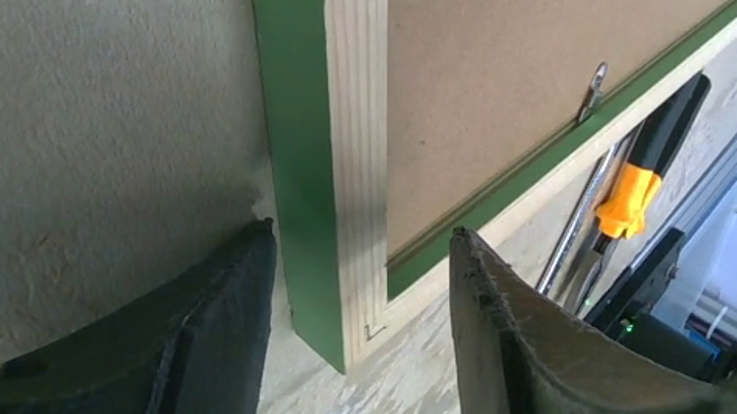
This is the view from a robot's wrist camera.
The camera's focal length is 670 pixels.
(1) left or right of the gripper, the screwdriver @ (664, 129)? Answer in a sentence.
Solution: To bring the tool in line with the screwdriver @ (664, 129), nudge it right.
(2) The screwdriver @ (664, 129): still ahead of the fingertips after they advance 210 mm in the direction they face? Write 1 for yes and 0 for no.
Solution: 0
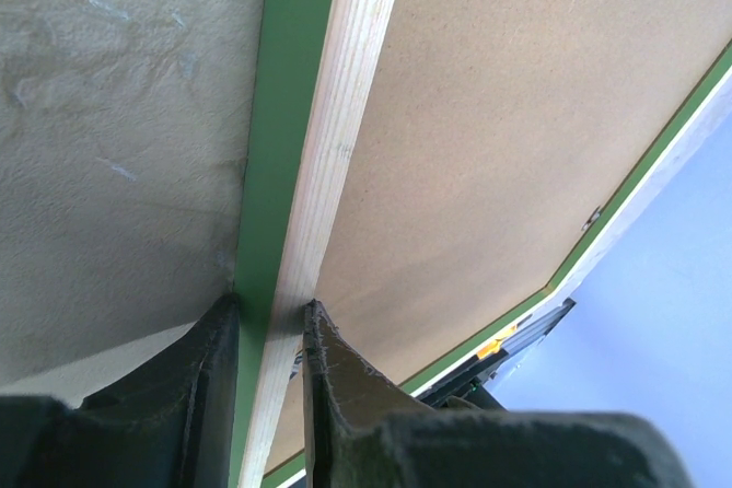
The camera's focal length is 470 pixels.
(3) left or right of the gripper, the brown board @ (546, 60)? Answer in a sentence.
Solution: To bring the tool in line with the brown board @ (546, 60), nudge it right.
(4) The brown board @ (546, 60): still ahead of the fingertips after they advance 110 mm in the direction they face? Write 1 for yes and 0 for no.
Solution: 0
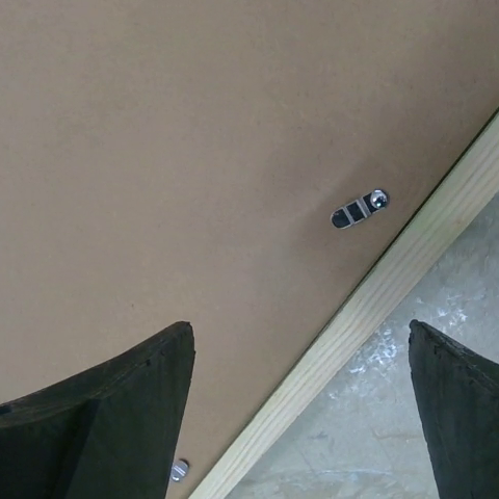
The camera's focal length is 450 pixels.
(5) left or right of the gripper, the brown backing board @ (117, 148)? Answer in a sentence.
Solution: To bring the tool in line with the brown backing board @ (117, 148), nudge it left.
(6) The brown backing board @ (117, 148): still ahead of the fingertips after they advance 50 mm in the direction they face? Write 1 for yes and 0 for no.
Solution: 1
